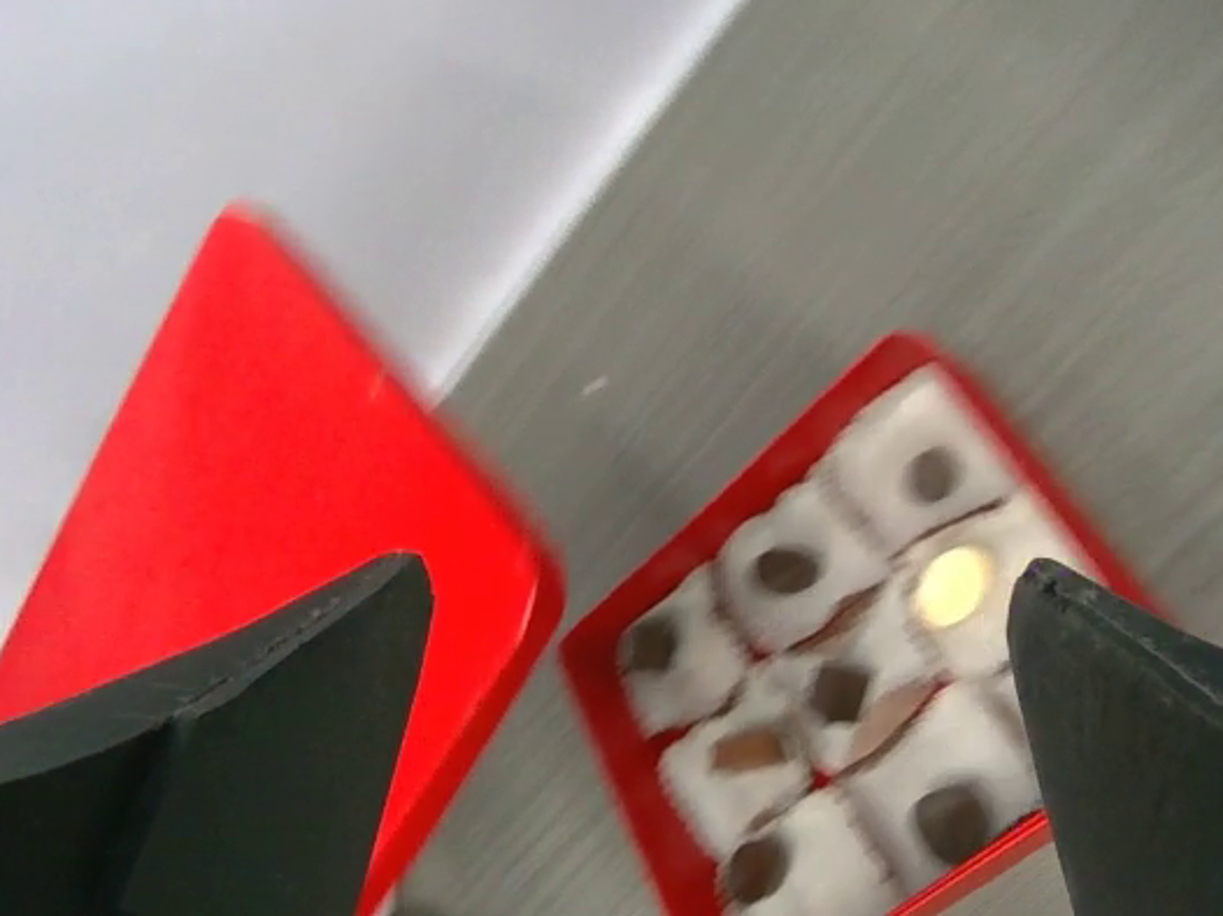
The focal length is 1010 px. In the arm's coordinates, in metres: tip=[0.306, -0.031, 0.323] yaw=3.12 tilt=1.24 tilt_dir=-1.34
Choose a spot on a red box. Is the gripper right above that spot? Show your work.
Red box: at (903, 354)
Spot straight below the gripper: (1196, 680)
Error right in the image ≈ -0.103 m
Error up in the image ≈ 0.152 m
Image right, in the arm's axes = (cos(yaw), sin(yaw)) = (cos(3.12), sin(3.12)) = (-1.000, 0.022)
Image up, in the arm's axes = (-sin(yaw), cos(yaw)) = (-0.022, -1.000)
Move = error right × image right + error up × image up = -0.103 × (-1.000, 0.022) + 0.152 × (-0.022, -1.000) = (0.100, -0.154) m
Goal = tip + move = (0.306, -0.031) + (0.100, -0.154) = (0.406, -0.185) m
Length of the move = √(0.100² + (-0.154)²) = 0.184 m
Lined up (within 0.02 m)? 0.184 ≥ 0.02, so no
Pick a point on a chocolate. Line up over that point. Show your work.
Chocolate: at (949, 812)
Spot straight below the gripper: (1196, 680)
Error right in the image ≈ -0.101 m
Error up in the image ≈ -0.051 m
Image right, in the arm's axes = (cos(yaw), sin(yaw)) = (cos(3.12), sin(3.12)) = (-1.000, 0.022)
Image up, in the arm's axes = (-sin(yaw), cos(yaw)) = (-0.022, -1.000)
Move = error right × image right + error up × image up = -0.101 × (-1.000, 0.022) + (-0.051) × (-0.022, -1.000) = (0.102, 0.049) m
Goal = tip + move = (0.306, -0.031) + (0.102, 0.049) = (0.408, 0.018) m
Length of the move = √(0.102² + 0.049²) = 0.113 m
Lined up to begin with (within 0.02 m)? 0.113 ≥ 0.02, so no
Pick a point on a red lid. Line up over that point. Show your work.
Red lid: at (280, 470)
Spot straight below the gripper: (1196, 680)
Error right in the image ≈ -0.176 m
Error up in the image ≈ 0.052 m
Image right, in the arm's axes = (cos(yaw), sin(yaw)) = (cos(3.12), sin(3.12)) = (-1.000, 0.022)
Image up, in the arm's axes = (-sin(yaw), cos(yaw)) = (-0.022, -1.000)
Move = error right × image right + error up × image up = -0.176 × (-1.000, 0.022) + 0.052 × (-0.022, -1.000) = (0.175, -0.056) m
Goal = tip + move = (0.306, -0.031) + (0.175, -0.056) = (0.481, -0.087) m
Length of the move = √(0.175² + (-0.056)²) = 0.184 m
Lined up to begin with (within 0.02 m)? 0.184 ≥ 0.02, so no
